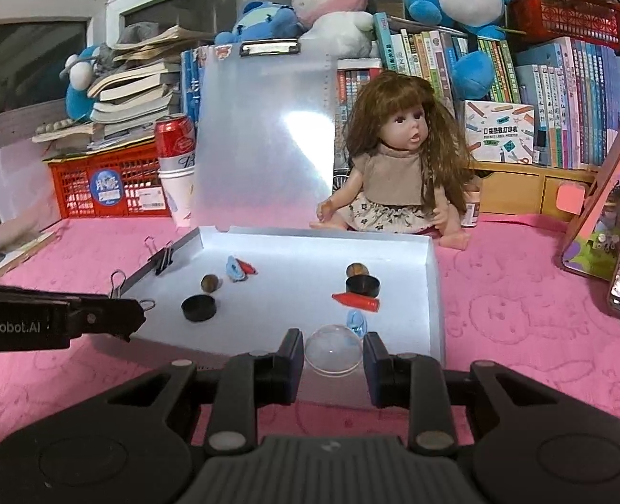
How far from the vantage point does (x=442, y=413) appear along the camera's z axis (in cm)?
6.4

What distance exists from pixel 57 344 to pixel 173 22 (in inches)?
36.15

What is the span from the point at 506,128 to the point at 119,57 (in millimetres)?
740

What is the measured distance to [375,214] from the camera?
51.2 centimetres

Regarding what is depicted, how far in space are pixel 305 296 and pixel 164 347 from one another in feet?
0.502

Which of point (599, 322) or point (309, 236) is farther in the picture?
point (309, 236)

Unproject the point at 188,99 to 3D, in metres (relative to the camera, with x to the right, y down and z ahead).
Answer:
(-0.218, -0.268, 0.564)

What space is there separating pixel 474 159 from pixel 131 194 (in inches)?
24.91

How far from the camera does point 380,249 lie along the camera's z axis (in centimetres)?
41.0

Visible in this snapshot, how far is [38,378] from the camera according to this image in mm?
246

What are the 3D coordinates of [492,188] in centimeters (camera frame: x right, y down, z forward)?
(28.9, -10.2, 50.7)

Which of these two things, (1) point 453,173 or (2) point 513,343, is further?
(1) point 453,173

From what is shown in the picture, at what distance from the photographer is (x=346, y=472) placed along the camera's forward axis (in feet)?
0.159

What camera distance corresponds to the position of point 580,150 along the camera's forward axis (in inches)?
18.35

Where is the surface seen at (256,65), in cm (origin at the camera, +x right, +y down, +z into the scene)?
(-9.1, -30.5, 52.4)

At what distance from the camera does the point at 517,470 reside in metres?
0.042

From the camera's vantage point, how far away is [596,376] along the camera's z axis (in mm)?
205

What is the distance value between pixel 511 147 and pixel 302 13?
45.4cm

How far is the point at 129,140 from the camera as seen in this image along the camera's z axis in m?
0.572

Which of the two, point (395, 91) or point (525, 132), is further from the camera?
point (525, 132)

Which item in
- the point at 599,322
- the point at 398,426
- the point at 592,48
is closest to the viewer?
the point at 398,426

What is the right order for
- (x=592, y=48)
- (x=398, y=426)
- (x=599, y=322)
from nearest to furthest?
(x=398, y=426)
(x=599, y=322)
(x=592, y=48)
